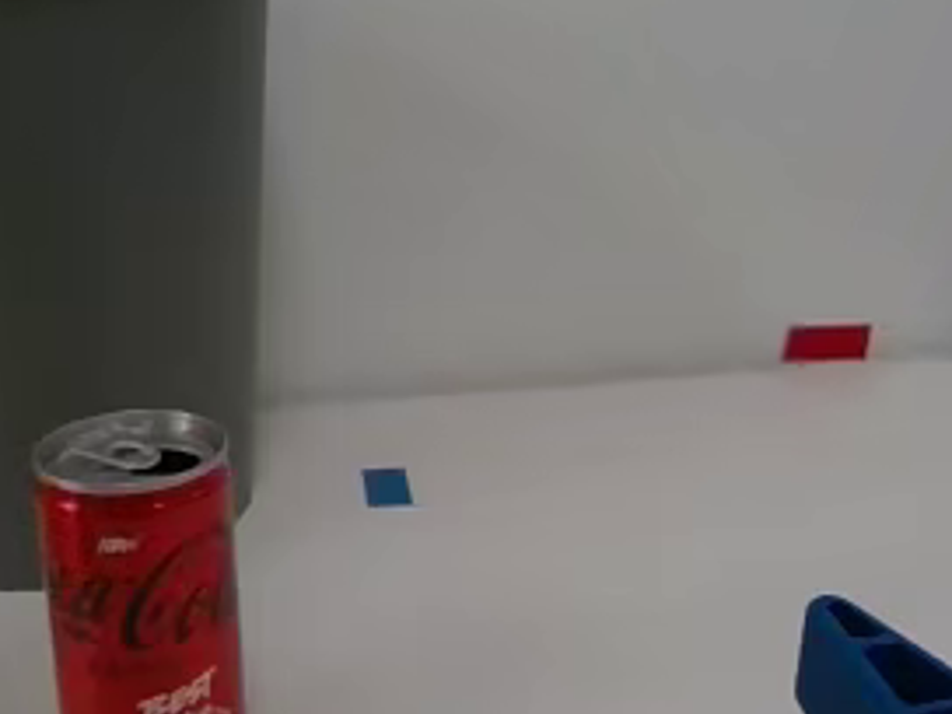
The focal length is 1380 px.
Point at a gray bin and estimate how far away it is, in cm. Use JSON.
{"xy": [15, 253], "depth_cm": 47.3}
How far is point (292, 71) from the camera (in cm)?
64.9
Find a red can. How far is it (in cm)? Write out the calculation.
Location: (141, 617)
Edge pixels: (49, 624), (234, 614)
Size in the image = √((234 - 49)² + (624 - 614)²) = 185 px
Actual size ≈ 5.0 cm
Depth = focal length · actual size / size in the image = 1380 · 5.0 / 185 = 37.3 cm
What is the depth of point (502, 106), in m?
0.661
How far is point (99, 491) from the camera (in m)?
0.351
